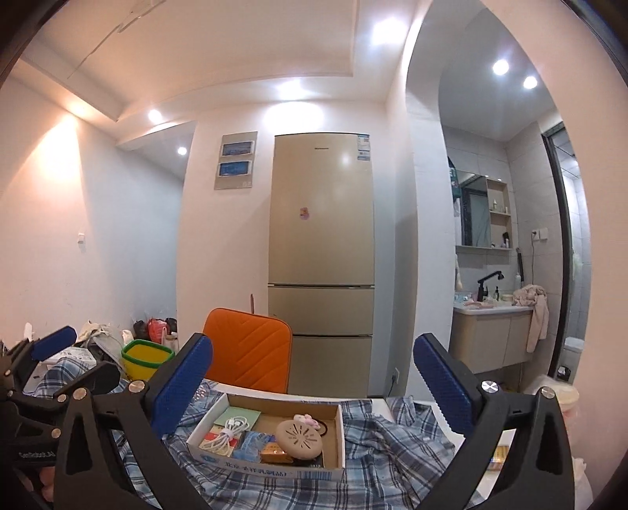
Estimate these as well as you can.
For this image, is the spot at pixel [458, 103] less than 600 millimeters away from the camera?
No

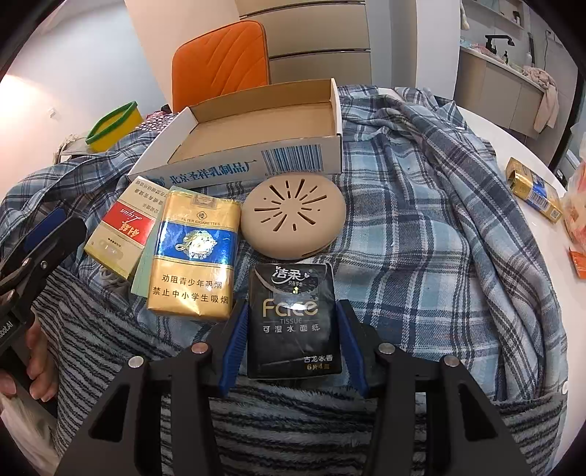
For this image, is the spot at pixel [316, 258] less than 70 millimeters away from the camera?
No

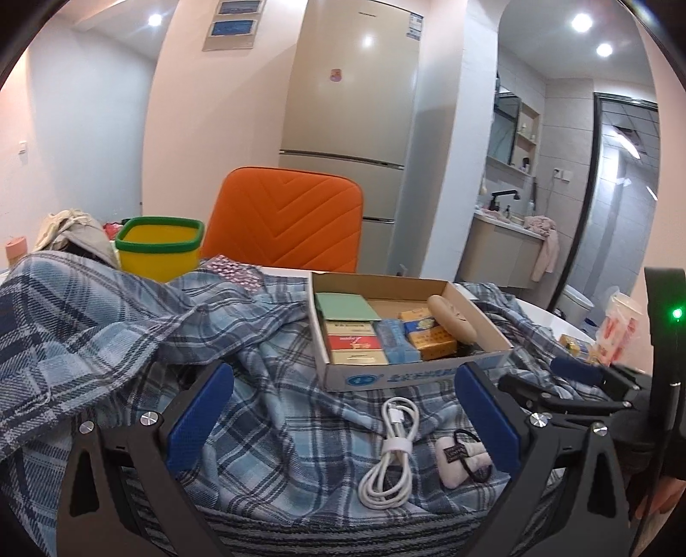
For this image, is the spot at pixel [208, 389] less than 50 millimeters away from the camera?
No

